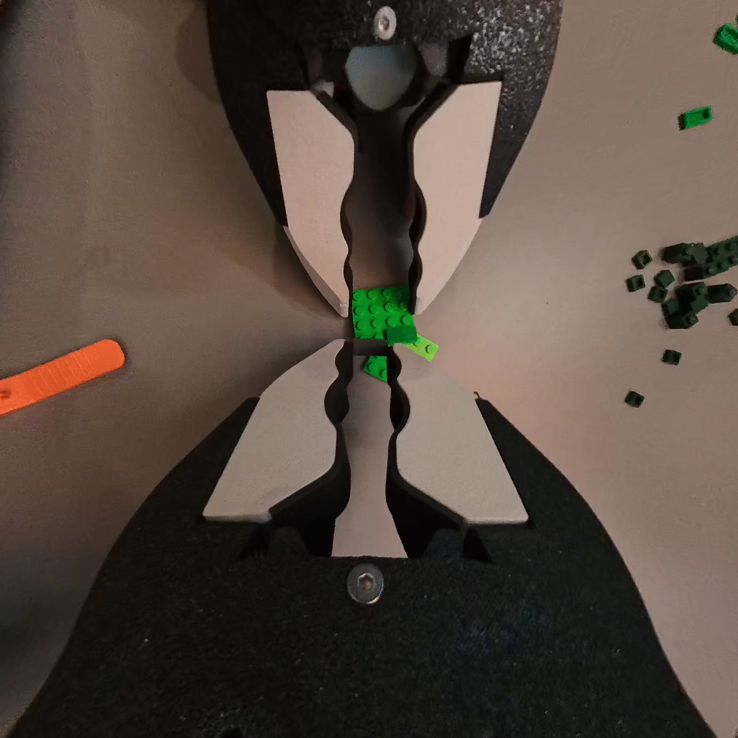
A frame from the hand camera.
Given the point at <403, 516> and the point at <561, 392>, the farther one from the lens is the point at <561, 392>.
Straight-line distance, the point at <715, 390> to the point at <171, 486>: 29.6 centimetres.
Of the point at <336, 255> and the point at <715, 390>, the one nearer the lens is the point at <336, 255>.
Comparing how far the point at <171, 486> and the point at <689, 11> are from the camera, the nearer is the point at <171, 486>.
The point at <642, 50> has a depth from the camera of 16.9 centimetres.
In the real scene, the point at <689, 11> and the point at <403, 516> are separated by 29.8 centimetres, point to point.
